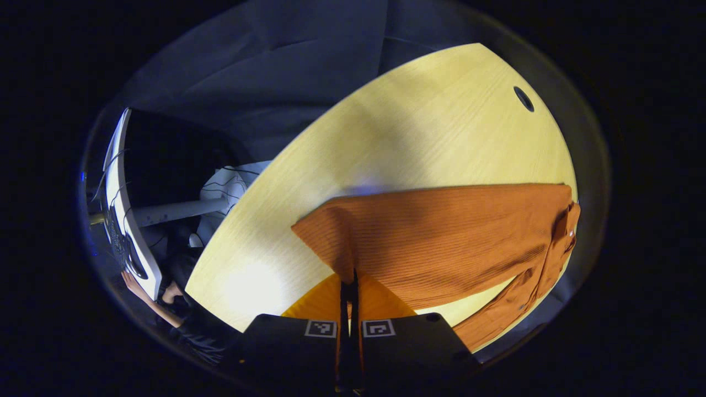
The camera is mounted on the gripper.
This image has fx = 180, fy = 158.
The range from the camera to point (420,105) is 0.128 m.
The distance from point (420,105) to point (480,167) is 0.088 m.
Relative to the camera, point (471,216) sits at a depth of 0.140 m.
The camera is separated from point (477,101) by 0.125 m.
